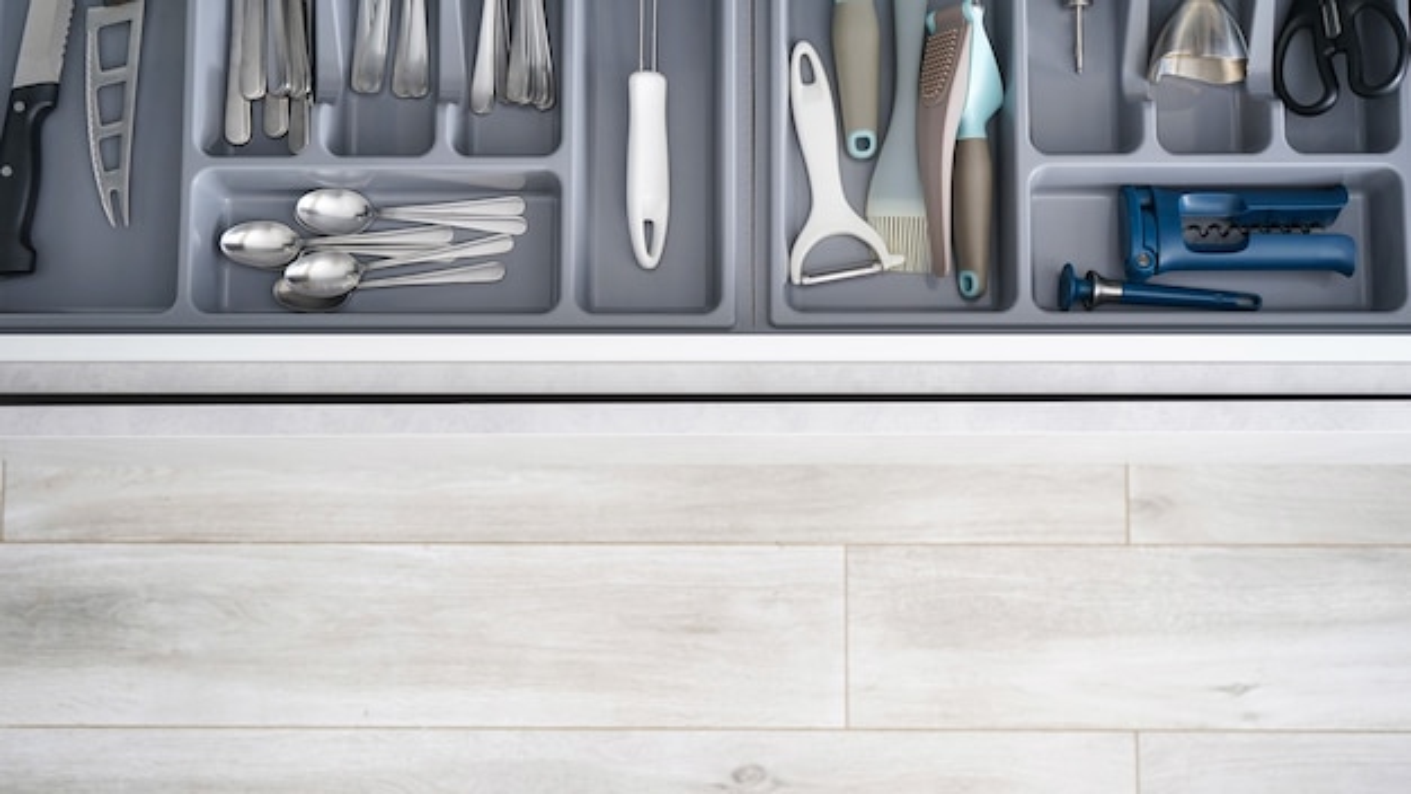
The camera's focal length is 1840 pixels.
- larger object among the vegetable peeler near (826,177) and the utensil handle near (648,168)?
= vegetable peeler
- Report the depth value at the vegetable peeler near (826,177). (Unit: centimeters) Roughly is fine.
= 109
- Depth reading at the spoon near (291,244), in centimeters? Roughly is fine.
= 108
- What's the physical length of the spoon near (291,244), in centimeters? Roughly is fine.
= 14
